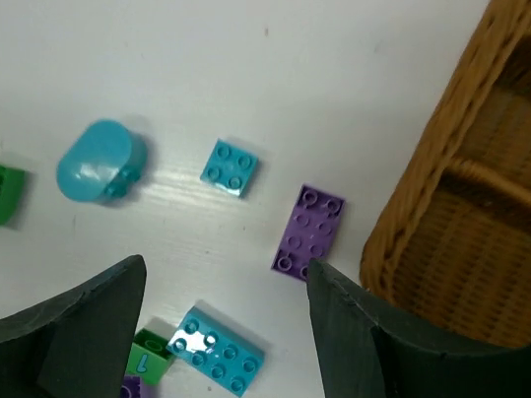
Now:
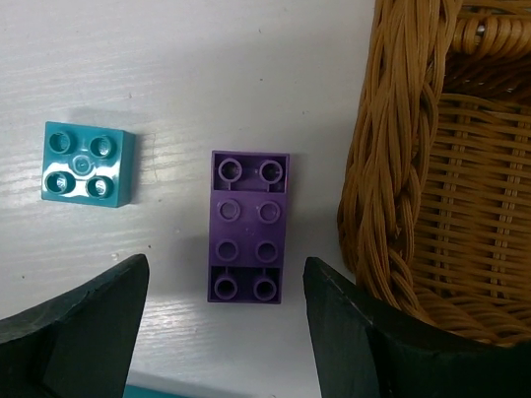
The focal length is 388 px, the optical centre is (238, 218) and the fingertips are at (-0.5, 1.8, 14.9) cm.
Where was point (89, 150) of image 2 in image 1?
[236, 161]
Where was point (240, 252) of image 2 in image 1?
[300, 246]
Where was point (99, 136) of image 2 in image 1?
[245, 155]
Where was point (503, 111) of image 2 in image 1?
[485, 217]
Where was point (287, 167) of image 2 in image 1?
[342, 207]
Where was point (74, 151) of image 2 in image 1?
[228, 159]
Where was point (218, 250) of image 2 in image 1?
[287, 240]
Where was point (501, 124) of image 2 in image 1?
[481, 224]
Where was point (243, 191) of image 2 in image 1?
[313, 212]
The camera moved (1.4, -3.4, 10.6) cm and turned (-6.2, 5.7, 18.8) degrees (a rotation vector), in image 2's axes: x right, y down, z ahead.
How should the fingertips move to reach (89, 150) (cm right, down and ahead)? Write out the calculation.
Same point in image 1: (236, 161)
Lens distortion: small
Corrected for the turn = (236, 161) rotated by (6.2, -5.7, -18.8) degrees = (172, 128)
Shift in x = 172 - 89 = 83 px
Pixels from centre = 172 - 238 = -66 px
Depth = (focal length · move right - pixels from centre · move ahead) / shift = (388 · 1.4 - (-66) · 10.6) / 83 = (543.2 - (-699.6)) / 83 = 1242.8 / 83 = 15.0 cm
Right of the camera = (x - centre x) · depth / focal length = (89 - 238) · 15.0 / 388 = -5.8 cm
Down from the camera = (y - centre y) · depth / focal length = (150 - 218) · 15.0 / 388 = -2.6 cm
From the fingertips = (right, down, depth) - fingertips = (-5.8, -2.6, 15.0) - (-0.5, 1.8, 14.9) = (-5.3, -4.4, 0.1) cm
Between the fingers? no
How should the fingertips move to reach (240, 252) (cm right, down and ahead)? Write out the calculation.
Same point in image 1: (300, 246)
Lens distortion: small
Corrected for the turn = (300, 246) rotated by (6.2, -5.7, -18.8) degrees = (260, 190)
Shift in y = 190 - 252 = -62 px
Pixels from centre = 190 - 218 = -28 px
Depth = (focal length · move down - pixels from centre · move ahead) / shift = (388 · (-3.4) - (-28) · 10.6) / (-62) = (-1319.2 - (-296.8)) / (-62) = -1022.4 / (-62) = 16.5 cm
Right of the camera = (x - centre x) · depth / focal length = (240 - 238) · 16.5 / 388 = 0.1 cm
Down from the camera = (y - centre y) · depth / focal length = (252 - 218) · 16.5 / 388 = 1.4 cm
From the fingertips = (right, down, depth) - fingertips = (0.1, 1.4, 16.5) - (-0.5, 1.8, 14.9) = (0.6, -0.4, 1.6) cm
Between the fingers? maybe
